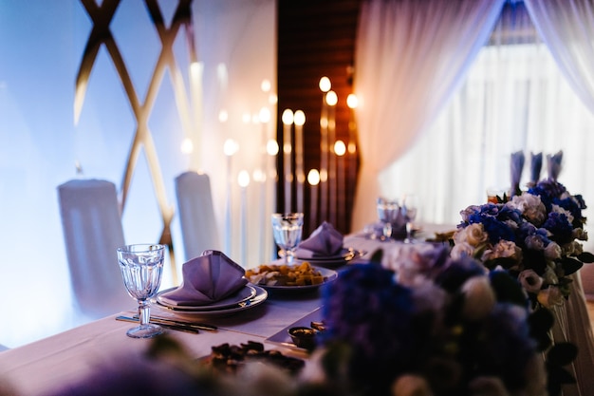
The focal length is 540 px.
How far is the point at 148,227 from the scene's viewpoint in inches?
139

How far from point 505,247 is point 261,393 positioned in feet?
2.47

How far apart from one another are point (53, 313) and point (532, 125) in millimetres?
3399

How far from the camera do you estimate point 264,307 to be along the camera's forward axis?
1384 millimetres

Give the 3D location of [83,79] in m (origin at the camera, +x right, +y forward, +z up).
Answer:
(-1.18, 2.97, 0.66)

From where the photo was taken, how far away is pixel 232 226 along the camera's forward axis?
4.48 metres

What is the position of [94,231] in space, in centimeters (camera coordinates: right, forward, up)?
(-75, 199, -12)

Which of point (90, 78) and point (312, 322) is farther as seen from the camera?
point (90, 78)

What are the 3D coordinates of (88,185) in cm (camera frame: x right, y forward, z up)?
(-79, 203, 5)

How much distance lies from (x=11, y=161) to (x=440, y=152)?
299 centimetres

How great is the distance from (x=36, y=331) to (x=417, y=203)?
199 centimetres

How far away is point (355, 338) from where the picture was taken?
0.53 meters

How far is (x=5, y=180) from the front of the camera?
2.54 m

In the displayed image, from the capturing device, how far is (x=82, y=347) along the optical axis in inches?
43.2

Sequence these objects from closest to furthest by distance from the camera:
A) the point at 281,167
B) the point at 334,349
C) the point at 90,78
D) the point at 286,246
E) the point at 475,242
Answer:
1. the point at 334,349
2. the point at 475,242
3. the point at 286,246
4. the point at 90,78
5. the point at 281,167

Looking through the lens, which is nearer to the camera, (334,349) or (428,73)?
(334,349)

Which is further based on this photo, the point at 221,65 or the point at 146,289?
the point at 221,65

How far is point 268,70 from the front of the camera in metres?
4.69

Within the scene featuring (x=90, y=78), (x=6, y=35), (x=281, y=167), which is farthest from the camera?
(x=281, y=167)

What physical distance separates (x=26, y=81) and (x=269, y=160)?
243 cm

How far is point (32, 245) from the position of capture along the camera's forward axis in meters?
2.70

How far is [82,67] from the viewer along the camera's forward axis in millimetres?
2951

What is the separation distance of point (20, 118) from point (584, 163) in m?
3.57
